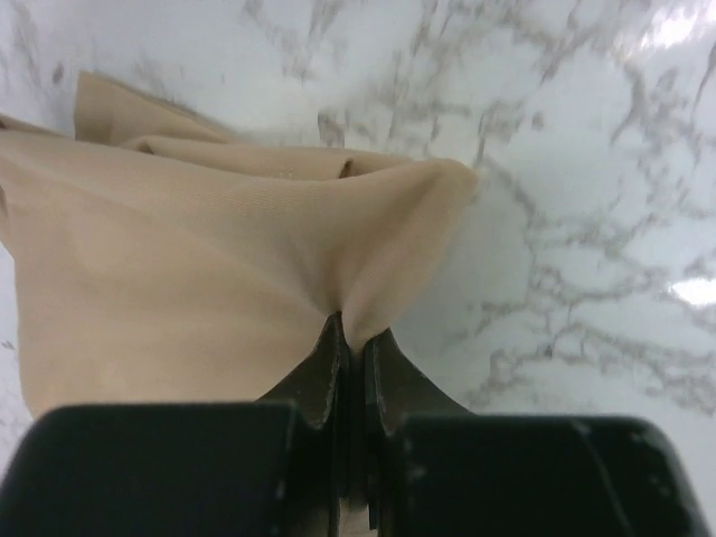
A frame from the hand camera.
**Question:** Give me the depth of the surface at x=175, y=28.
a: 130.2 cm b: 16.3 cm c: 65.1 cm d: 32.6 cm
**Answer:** b

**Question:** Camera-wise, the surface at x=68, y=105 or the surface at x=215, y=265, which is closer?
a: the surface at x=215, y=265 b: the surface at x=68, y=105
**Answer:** a

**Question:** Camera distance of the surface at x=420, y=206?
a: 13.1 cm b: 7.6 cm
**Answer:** a

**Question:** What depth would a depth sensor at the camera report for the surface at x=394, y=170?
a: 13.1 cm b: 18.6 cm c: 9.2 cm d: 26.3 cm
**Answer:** a

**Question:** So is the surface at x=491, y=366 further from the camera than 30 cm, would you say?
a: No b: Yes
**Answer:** a

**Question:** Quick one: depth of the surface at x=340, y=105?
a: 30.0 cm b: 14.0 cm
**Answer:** b

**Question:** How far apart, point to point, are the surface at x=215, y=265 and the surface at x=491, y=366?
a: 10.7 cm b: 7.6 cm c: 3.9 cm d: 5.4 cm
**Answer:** a

